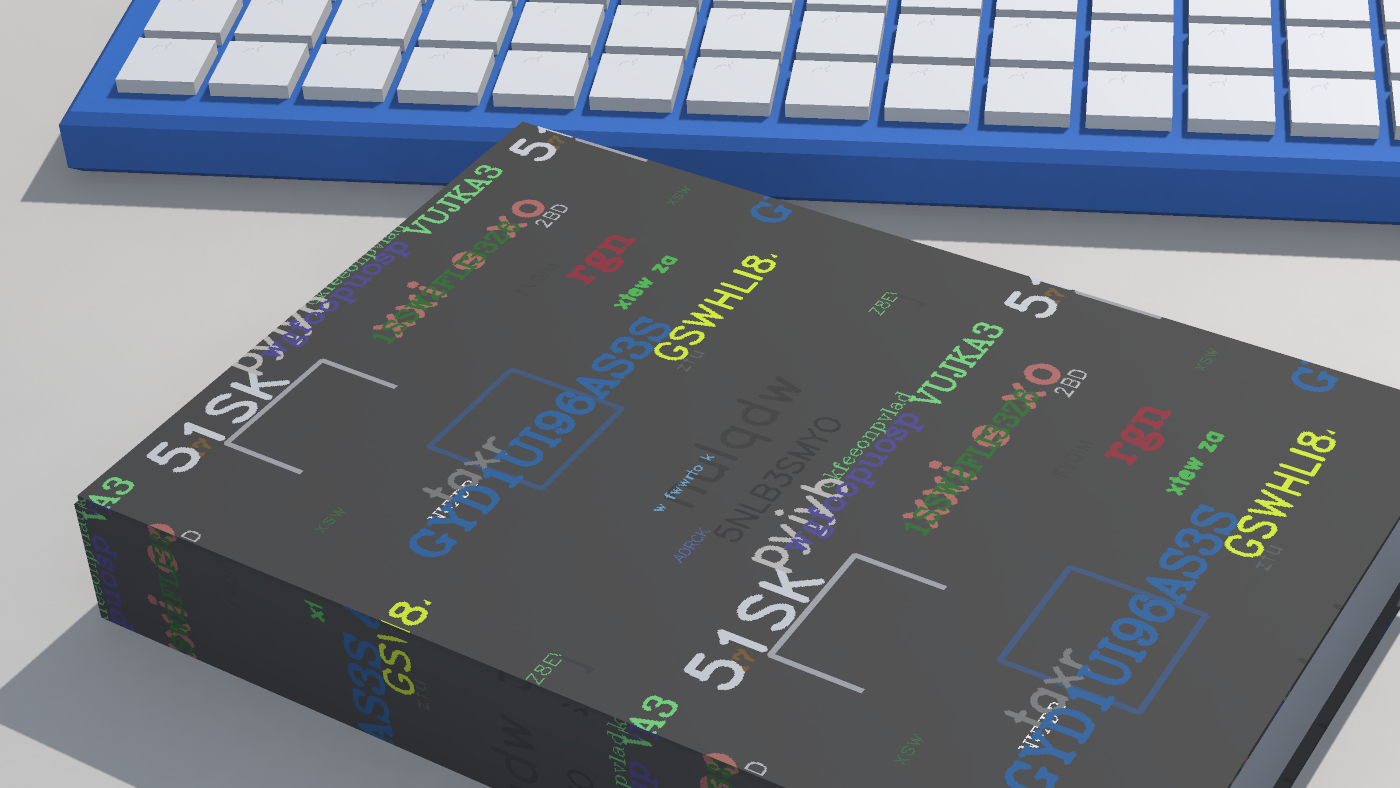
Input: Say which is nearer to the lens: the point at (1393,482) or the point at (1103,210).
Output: the point at (1393,482)
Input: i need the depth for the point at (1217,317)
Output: 50 cm
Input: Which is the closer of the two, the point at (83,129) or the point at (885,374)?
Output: the point at (885,374)
